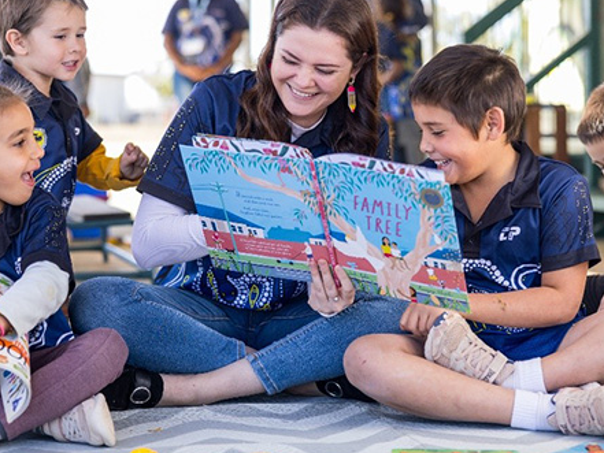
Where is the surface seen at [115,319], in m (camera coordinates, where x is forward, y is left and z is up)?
(2.14, 0.37, -0.19)

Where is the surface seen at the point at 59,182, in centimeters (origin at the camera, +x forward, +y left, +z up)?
(243, 55, 10)

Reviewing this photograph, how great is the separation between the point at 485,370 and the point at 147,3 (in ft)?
46.8

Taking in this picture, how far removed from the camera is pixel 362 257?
72.6 inches

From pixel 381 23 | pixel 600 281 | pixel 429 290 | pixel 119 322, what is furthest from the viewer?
pixel 381 23

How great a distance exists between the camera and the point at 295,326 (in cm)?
222

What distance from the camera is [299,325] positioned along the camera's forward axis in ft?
7.27

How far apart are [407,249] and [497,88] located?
443 millimetres

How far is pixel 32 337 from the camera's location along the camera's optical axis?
197 cm

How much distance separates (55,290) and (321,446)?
1.75 ft

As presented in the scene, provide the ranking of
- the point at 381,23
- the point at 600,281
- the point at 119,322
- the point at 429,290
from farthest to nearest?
1. the point at 381,23
2. the point at 600,281
3. the point at 119,322
4. the point at 429,290

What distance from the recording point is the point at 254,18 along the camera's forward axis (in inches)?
326

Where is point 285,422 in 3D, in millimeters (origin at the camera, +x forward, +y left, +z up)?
(2027, 31, -372)

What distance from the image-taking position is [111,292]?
84.9 inches

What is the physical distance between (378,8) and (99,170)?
10.8 ft

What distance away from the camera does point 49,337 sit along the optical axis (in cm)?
200

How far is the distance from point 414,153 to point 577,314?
155 inches

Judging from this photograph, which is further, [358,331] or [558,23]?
[558,23]

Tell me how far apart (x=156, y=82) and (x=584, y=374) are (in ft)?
63.9

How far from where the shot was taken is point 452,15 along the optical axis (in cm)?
666

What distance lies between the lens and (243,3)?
25.9 ft

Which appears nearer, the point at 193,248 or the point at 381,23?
the point at 193,248

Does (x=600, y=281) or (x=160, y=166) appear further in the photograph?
(x=600, y=281)
